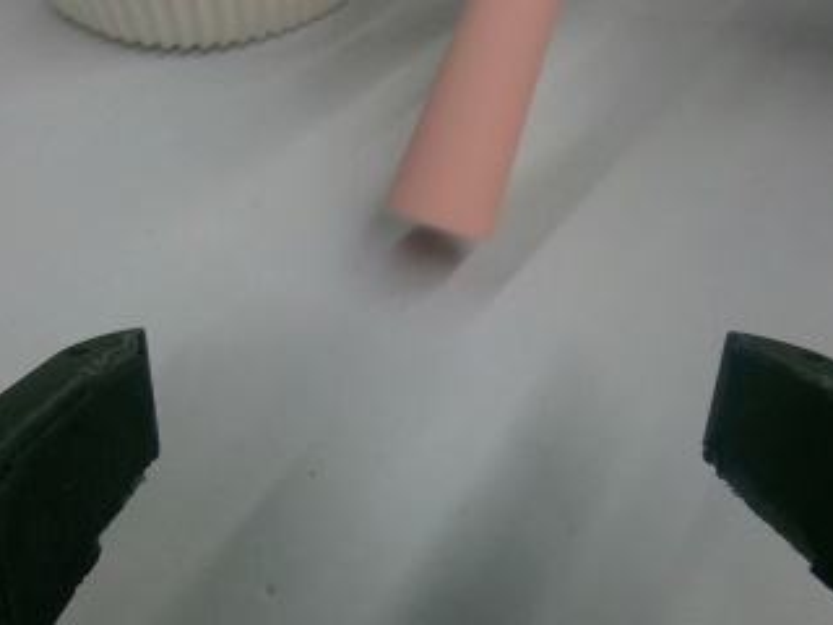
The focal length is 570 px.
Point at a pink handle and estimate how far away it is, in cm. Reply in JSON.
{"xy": [459, 160], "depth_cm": 13.6}
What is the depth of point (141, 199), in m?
0.174
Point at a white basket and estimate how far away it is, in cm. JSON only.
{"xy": [144, 24], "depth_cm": 20.3}
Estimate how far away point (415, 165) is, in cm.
14.0
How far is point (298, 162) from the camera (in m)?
0.189
